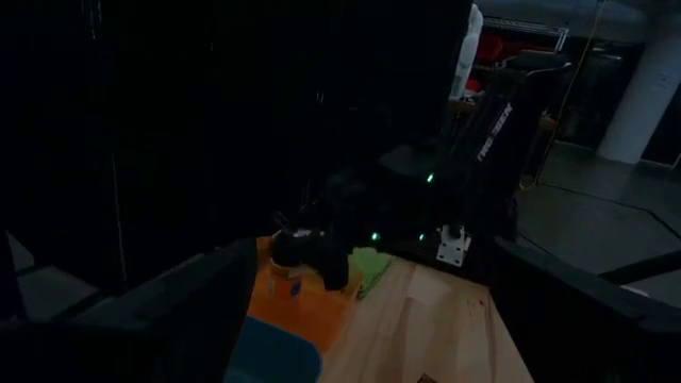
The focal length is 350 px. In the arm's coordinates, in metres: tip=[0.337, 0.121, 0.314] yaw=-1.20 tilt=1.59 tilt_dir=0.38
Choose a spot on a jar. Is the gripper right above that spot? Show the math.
Jar: pixel (283, 269)
Spot straight below the gripper: below the picture
Error right in the picture: about -0.061 m
Error up in the picture: about 0.318 m
Picture right, in the arm's axes = (cos(yaw), sin(yaw)) = (cos(-1.20), sin(-1.20)) = (0.362, -0.932)
Picture up, in the arm's axes = (-sin(yaw), cos(yaw)) = (0.932, 0.362)
Move = error right * picture right + error up * picture up = -0.061 * (0.362, -0.932) + 0.318 * (0.932, 0.362) = (0.274, 0.172) m
Goal = tip + move = (0.337, 0.121) + (0.274, 0.172) = (0.611, 0.293) m
Length of the move = sqrt(0.274^2 + 0.172^2) = 0.324 m
Lined up (within 0.02 m)? 0.324 >= 0.02, so no
